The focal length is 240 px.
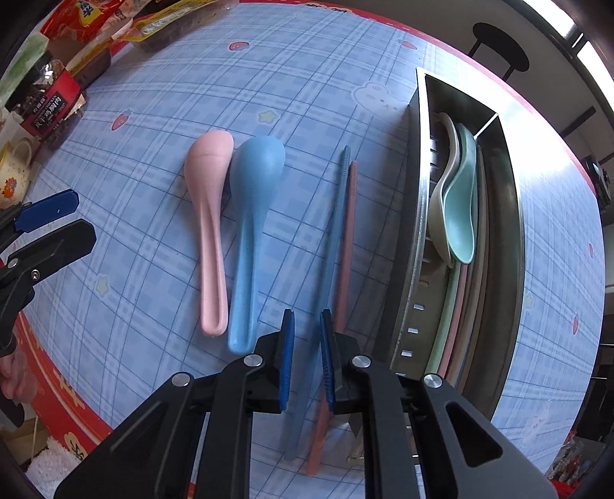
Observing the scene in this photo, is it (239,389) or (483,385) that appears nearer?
(239,389)

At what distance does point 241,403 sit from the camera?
58 mm

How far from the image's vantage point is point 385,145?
0.16 m

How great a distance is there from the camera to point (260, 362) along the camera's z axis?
0.253ft

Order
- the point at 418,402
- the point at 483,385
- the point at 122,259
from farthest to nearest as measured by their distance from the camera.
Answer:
1. the point at 122,259
2. the point at 483,385
3. the point at 418,402

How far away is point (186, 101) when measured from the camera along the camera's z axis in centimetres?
16.8

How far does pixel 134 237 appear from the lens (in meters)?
0.14

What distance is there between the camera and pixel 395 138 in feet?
0.54

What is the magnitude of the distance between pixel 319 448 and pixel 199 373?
95mm

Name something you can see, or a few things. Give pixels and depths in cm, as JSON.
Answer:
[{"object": "blue spoon", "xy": [250, 238], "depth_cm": 13.8}, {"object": "steel utensil tray", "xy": [418, 215], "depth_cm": 11.0}, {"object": "green spoon", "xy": [459, 207], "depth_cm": 13.9}, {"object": "pink spoon", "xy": [209, 230], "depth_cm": 13.9}, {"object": "pink chopstick", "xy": [347, 246], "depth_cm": 14.3}]

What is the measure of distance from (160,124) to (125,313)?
0.17 metres

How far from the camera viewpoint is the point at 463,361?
0.402ft

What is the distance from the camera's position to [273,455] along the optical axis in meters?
0.12

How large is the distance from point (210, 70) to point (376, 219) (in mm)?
228

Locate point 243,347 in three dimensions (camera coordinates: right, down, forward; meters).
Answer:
(-0.035, 0.051, 0.122)

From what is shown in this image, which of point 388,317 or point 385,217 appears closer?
point 388,317

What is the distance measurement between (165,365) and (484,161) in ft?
1.02

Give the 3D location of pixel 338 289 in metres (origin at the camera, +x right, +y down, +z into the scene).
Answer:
(0.020, 0.020, 0.140)
